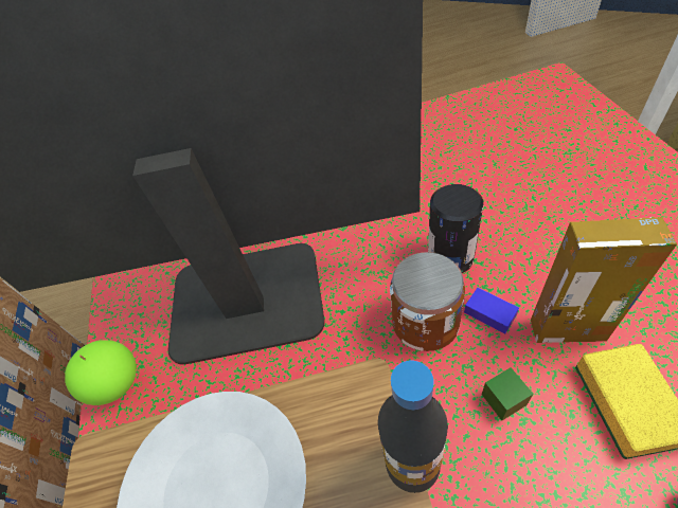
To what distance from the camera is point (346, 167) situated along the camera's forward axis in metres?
0.486

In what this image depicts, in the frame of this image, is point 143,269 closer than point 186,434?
No

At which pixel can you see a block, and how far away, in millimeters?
(491, 310), 573 millimeters

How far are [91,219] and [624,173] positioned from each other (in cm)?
77.1

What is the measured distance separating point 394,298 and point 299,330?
151 mm

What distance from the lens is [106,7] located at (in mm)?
334

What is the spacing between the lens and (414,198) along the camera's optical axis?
1.767 ft

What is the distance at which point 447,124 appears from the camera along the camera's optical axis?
33.54 inches

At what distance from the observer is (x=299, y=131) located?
442 millimetres

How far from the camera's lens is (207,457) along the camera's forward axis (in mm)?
521

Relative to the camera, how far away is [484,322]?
58.3cm

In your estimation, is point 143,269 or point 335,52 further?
point 143,269

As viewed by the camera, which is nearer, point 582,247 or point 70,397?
point 582,247

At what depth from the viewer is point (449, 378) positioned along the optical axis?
0.546m

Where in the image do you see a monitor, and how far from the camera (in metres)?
(204,148), 0.441 metres

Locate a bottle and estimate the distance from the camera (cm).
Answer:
[412,429], 34.6 cm

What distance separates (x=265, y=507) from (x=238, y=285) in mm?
257

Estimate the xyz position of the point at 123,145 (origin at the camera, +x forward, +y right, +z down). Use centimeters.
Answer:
(42.5, -20.6, -10.4)

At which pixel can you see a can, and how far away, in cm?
(456,223), 54.9 cm

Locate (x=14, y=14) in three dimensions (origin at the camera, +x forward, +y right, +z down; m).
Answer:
(0.328, -0.240, -0.177)

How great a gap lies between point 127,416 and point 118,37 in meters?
0.449
